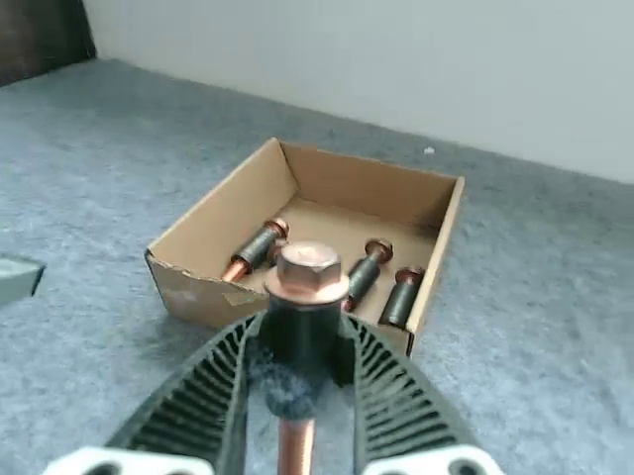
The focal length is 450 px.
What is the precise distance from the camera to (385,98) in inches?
18.98

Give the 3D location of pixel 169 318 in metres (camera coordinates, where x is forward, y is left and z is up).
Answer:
(0.279, 0.098, -0.050)

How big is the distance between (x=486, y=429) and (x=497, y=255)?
14.1cm

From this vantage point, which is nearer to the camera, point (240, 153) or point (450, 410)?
point (450, 410)

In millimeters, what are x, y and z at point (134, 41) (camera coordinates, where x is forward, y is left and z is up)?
(633, 273, 278)

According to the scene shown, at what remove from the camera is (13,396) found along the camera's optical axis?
0.772ft

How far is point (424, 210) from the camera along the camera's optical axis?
0.34 m

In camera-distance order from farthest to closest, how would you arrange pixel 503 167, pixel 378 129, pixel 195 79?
pixel 195 79
pixel 378 129
pixel 503 167

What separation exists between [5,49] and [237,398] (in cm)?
68.2

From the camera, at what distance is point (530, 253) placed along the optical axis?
0.33 metres

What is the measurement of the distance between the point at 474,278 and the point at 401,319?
0.259ft

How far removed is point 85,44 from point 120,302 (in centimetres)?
54.3

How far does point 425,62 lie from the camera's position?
440 millimetres

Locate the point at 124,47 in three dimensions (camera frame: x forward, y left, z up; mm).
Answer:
(649, 295, 277)

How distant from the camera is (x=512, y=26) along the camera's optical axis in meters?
0.39

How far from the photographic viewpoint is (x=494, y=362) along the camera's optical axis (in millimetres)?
252

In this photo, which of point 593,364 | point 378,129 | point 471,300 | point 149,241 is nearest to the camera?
point 593,364

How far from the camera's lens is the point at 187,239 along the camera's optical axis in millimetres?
273

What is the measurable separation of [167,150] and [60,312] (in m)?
0.22

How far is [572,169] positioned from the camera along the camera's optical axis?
1.395 ft

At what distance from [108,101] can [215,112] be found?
0.14 m

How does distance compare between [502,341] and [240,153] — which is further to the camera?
[240,153]

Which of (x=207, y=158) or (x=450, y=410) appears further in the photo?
(x=207, y=158)
